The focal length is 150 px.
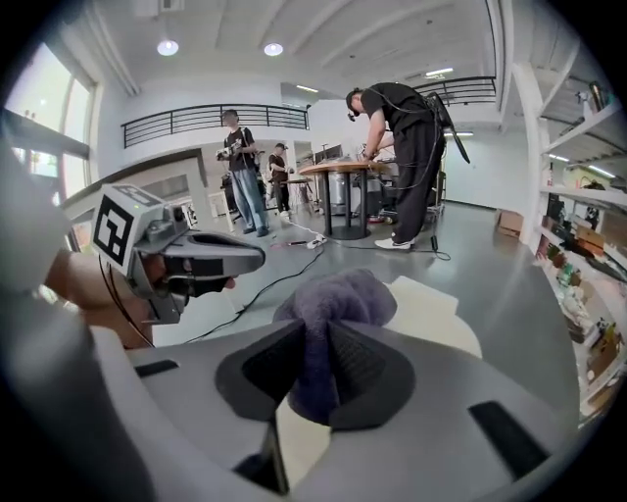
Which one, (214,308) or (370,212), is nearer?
(214,308)

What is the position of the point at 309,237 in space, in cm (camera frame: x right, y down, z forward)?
(-6.8, -10.0, 172.8)

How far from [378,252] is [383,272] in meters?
0.307

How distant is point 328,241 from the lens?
154.8 cm

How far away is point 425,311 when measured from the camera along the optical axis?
0.494 ft

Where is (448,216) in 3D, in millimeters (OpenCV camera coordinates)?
(2538, -571, 2220)

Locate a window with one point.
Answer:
(54, 109)

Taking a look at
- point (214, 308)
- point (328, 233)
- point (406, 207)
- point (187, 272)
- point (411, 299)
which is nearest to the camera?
point (187, 272)

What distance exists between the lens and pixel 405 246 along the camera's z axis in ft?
3.706

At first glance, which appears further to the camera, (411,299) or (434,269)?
(434,269)

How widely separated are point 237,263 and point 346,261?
1.035m

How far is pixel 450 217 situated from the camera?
7.014ft

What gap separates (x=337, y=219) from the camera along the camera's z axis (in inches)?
97.83

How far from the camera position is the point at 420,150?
740mm

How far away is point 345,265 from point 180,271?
102.5cm

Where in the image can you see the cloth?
(333, 293)

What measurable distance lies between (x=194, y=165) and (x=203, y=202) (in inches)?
5.88

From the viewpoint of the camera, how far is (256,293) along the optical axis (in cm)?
84.1

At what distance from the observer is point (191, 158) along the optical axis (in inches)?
16.08
